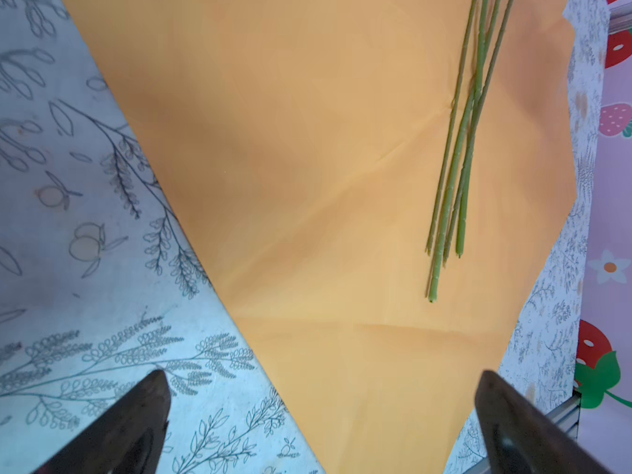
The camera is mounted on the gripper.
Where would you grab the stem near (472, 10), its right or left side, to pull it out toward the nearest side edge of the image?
right
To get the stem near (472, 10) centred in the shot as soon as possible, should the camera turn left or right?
right
